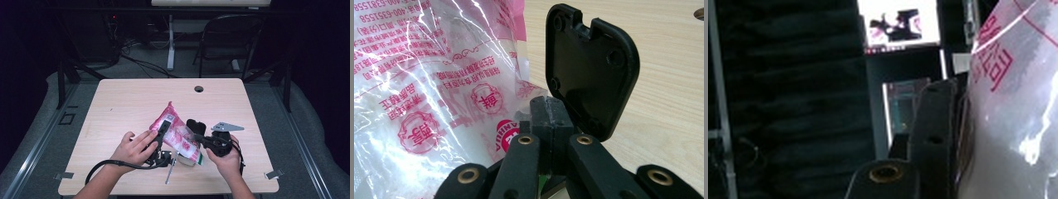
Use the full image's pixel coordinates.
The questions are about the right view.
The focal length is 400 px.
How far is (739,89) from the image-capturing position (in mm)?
2713

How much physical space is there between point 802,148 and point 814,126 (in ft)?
0.53

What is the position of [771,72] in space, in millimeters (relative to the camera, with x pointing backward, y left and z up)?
(-2648, 656, 160)

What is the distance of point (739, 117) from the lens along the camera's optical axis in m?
2.72

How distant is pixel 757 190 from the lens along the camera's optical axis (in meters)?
2.74

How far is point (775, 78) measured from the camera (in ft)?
8.68

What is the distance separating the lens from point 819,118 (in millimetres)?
2578

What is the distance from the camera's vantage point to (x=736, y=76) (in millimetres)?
2714

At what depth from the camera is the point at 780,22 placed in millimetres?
2611

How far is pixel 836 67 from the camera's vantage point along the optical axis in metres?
2.52

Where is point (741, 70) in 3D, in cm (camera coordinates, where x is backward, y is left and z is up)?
(-270.2, 84.0, 17.2)

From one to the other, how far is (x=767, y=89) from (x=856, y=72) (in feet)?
1.89

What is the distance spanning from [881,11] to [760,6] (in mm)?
1122

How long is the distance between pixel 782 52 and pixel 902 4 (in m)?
1.09

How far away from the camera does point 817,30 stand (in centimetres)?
254.1

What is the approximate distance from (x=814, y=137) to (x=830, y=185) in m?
0.32

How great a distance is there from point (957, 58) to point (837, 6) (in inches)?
48.32

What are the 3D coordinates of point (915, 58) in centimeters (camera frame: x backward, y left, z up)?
(-183.6, -15.4, 18.8)
